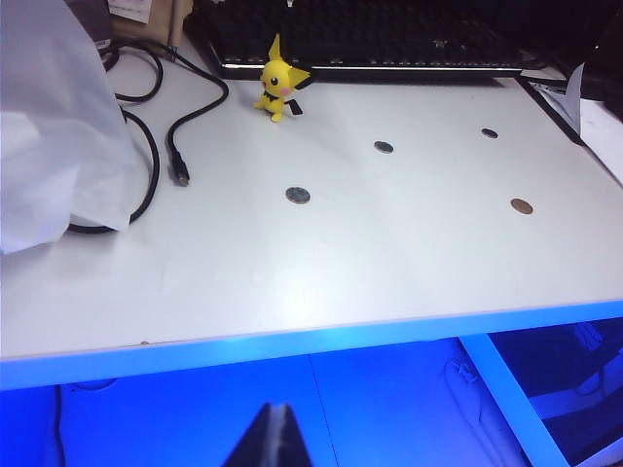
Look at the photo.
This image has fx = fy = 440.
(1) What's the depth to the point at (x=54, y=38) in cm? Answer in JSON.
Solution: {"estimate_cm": 29.9}
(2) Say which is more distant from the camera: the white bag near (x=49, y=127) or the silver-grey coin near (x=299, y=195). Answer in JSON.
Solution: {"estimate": "silver-grey coin"}
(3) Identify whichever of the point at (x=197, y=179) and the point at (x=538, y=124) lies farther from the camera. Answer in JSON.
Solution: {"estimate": "point at (x=538, y=124)"}
